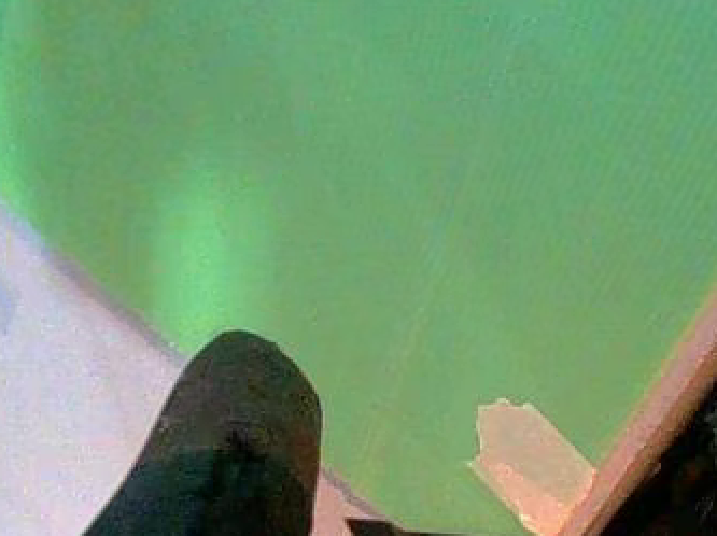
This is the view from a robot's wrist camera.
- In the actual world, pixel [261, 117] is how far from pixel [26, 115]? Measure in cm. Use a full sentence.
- Taking depth into account, pixel [261, 117] and pixel [26, 115] are 14.6 centimeters apart.
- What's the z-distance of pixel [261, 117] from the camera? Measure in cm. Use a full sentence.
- In this image, the depth of pixel [261, 117] is roughly 29.8 centimeters.
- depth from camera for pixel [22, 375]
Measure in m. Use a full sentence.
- The z-distance from the camera to pixel [22, 375] is 0.529 meters.
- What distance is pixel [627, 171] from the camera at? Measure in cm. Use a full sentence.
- The z-distance from the camera to pixel [627, 171] is 22.0 centimeters.
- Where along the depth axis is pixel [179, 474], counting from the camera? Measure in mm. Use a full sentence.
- From the lens, pixel [179, 474] is about 71 millimeters away.
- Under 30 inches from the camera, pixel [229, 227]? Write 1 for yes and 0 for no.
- 1
